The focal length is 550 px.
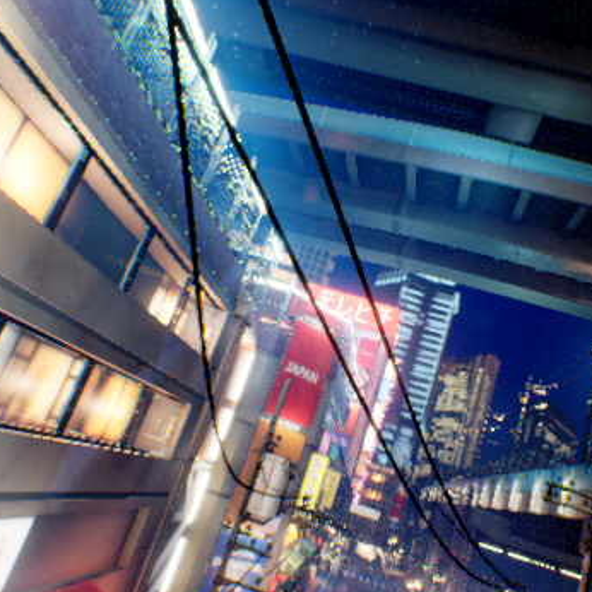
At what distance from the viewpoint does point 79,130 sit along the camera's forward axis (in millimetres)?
9109

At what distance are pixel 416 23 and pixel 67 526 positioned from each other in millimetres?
20644

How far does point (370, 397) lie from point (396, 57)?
2220 inches

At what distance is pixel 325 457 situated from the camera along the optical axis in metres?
25.2

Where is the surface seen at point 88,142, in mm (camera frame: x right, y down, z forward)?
(-3255, -2417, 9367)

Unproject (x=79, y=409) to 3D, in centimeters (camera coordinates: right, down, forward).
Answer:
(-476, 260, 1282)

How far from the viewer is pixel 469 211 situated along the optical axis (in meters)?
31.7

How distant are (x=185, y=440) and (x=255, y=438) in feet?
21.5

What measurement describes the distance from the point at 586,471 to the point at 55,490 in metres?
22.4

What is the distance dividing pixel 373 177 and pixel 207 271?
65.7 ft

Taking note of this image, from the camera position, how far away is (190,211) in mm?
3540

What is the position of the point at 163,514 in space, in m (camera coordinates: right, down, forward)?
(-3.72, 6.33, 15.99)

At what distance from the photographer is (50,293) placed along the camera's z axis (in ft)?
30.1

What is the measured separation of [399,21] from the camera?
21.7 meters

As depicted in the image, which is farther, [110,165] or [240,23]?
[240,23]

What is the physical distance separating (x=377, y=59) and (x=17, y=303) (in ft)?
63.3

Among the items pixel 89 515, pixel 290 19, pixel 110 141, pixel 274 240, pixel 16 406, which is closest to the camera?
pixel 110 141

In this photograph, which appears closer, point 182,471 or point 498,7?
point 182,471

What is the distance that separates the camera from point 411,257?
37.2 meters

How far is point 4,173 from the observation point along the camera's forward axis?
908 centimetres

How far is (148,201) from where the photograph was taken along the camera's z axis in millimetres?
11171

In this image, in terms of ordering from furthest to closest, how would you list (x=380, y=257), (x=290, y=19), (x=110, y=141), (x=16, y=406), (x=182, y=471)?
(x=380, y=257) > (x=290, y=19) > (x=182, y=471) > (x=16, y=406) > (x=110, y=141)

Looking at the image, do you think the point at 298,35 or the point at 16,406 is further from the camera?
the point at 298,35
